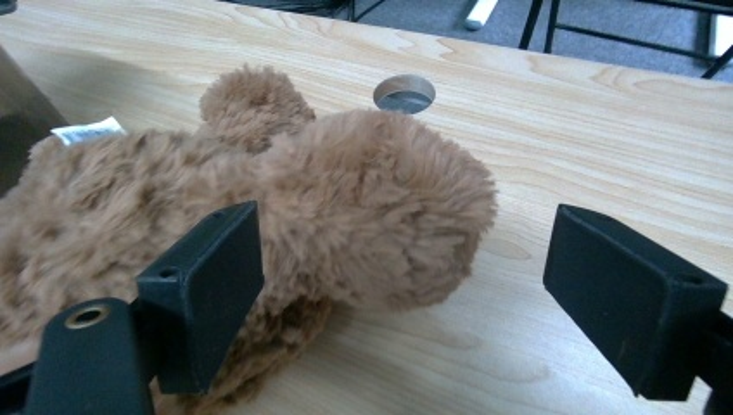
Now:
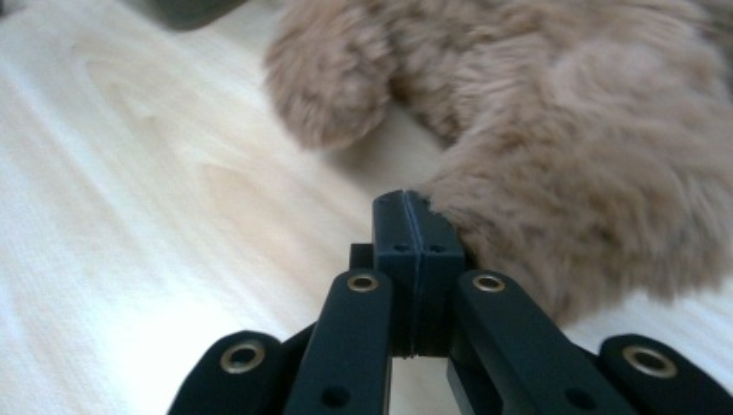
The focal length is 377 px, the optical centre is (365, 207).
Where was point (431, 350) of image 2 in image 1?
on the gripper
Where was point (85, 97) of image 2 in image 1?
out of view
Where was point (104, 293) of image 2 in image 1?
out of view
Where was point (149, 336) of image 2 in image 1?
out of view
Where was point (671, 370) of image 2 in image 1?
on the gripper
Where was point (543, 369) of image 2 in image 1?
on the gripper
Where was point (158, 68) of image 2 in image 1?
out of view
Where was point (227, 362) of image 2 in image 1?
on the gripper
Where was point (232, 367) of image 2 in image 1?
on the gripper
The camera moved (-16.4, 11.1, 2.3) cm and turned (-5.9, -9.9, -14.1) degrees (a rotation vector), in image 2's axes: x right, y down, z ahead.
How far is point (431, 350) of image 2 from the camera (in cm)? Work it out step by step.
Same point in image 1: it moves with the camera, so can't triangulate
Depth ≈ 8.5 cm
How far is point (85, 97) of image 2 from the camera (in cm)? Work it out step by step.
Same point in image 1: out of view, so can't triangulate
Depth ≈ 23.9 cm
